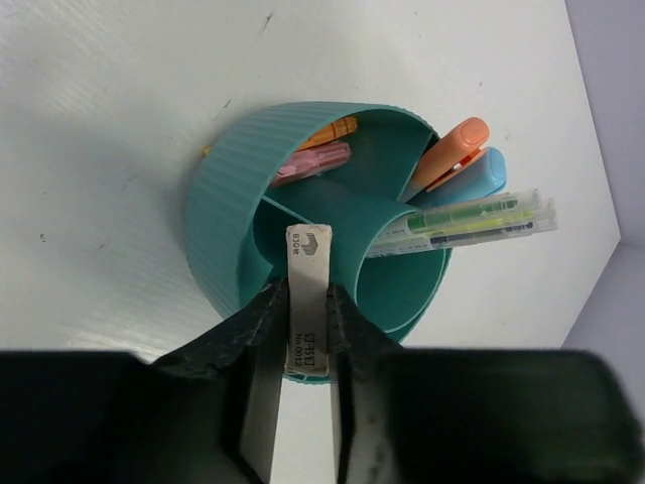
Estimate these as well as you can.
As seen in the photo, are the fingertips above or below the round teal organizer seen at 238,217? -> Below
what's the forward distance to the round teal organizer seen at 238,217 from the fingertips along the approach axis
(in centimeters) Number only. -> 2.9
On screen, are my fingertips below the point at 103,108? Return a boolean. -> True
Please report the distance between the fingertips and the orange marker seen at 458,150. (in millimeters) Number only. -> 97
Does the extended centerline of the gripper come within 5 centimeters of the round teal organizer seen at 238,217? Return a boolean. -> True
